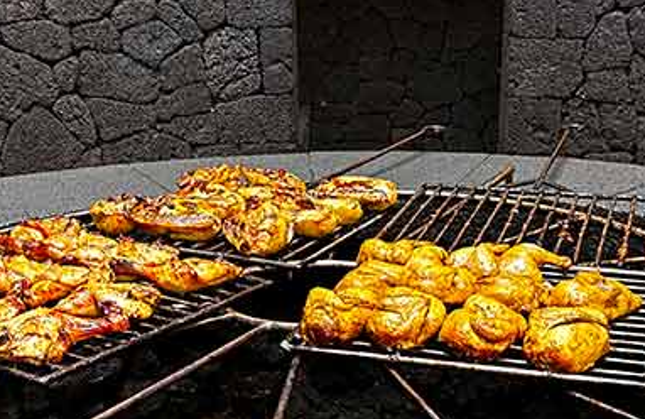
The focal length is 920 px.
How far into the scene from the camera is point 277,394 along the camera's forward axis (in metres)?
2.77

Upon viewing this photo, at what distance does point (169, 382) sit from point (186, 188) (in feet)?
4.50

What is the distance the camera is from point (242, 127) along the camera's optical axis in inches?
243

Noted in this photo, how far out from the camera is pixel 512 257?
2.33 meters

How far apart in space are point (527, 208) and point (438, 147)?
21.2 feet

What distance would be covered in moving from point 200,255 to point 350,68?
7.88 m

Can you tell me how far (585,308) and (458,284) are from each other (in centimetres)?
31

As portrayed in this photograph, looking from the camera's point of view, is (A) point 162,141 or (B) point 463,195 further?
(A) point 162,141

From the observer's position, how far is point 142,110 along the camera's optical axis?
20.2 feet

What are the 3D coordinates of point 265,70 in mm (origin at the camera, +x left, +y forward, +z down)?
(371, 6083, -911)

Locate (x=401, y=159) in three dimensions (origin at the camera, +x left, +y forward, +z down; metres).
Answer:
(-0.34, 4.02, -0.21)

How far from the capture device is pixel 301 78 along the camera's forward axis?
1027 cm

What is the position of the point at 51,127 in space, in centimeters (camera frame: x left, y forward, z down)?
(179, 611, -54)

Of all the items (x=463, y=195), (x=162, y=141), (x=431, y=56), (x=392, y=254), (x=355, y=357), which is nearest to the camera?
(x=355, y=357)

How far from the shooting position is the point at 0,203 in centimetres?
333

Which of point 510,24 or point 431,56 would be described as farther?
point 431,56

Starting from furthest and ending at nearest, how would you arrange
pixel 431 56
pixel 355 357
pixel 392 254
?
pixel 431 56 → pixel 392 254 → pixel 355 357

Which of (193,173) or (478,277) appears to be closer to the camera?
(478,277)

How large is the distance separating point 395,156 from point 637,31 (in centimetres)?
288

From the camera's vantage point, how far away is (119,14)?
6031 millimetres

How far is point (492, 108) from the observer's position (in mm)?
10047

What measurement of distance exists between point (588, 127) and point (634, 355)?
4.55 metres

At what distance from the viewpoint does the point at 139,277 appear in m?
2.35
